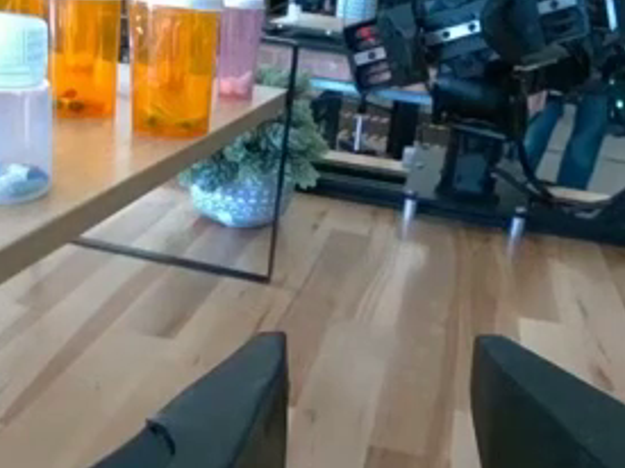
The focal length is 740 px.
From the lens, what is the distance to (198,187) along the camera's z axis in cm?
63.2

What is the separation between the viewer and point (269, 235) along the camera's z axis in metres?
0.652

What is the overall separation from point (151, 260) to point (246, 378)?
50.7 centimetres

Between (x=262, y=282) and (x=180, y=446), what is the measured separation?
493 mm

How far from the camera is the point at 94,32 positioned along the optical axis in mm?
379

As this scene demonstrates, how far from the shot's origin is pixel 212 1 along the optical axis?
364 mm

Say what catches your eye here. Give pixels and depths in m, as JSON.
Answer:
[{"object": "table", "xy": [121, 173], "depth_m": 0.310}]

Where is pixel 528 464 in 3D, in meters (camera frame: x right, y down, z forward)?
(0.025, 0.026, 0.083)

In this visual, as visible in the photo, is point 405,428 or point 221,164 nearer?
point 405,428

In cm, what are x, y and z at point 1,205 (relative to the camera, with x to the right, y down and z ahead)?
(-10.9, -1.0, 26.0)

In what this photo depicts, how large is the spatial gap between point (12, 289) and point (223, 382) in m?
0.469

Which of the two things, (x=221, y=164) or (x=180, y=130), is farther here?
(x=221, y=164)

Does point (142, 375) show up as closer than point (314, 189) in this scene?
Yes

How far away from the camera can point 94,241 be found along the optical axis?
600 millimetres

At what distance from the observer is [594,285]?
62.4 centimetres

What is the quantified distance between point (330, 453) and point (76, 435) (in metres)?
0.130

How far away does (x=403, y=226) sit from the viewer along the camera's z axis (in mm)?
715

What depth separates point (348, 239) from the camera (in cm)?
66.7
